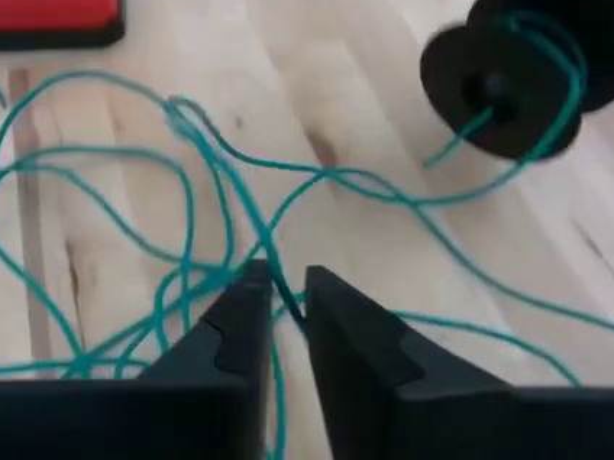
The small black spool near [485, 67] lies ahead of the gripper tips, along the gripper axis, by 0.084 m.
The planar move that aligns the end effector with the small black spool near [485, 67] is 0.078 m right and 0.042 m up.
